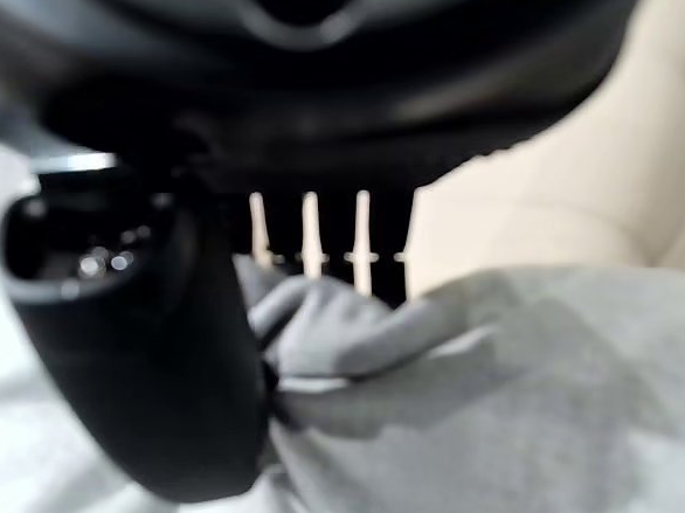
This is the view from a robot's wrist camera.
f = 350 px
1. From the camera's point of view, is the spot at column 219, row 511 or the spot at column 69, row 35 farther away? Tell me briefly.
It's the spot at column 219, row 511.
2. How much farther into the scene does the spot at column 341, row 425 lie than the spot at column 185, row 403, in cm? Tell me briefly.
Around 3.1 cm, I think.
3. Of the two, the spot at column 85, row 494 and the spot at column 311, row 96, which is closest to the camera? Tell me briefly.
The spot at column 311, row 96 is in front.
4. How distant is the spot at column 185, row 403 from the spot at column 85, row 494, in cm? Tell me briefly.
I get 9.0 cm.
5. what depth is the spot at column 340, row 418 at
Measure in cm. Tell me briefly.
Close to 9.3 cm.
